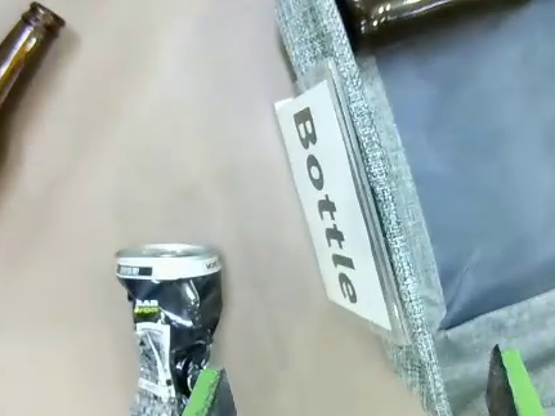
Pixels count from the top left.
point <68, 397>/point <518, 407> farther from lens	Point <68, 397>
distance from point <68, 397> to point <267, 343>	5 inches
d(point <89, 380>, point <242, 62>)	8 inches
